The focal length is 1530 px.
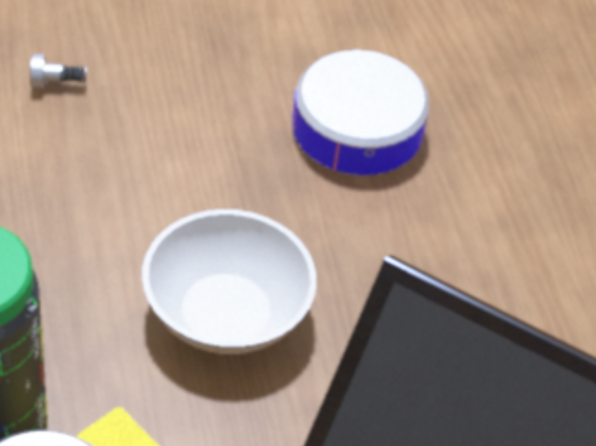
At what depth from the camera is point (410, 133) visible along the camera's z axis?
3.168ft

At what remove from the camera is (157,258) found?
88.7cm

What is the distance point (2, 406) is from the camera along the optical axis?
763 millimetres

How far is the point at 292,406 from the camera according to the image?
86.3 cm

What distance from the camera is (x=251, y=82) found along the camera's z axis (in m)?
1.028
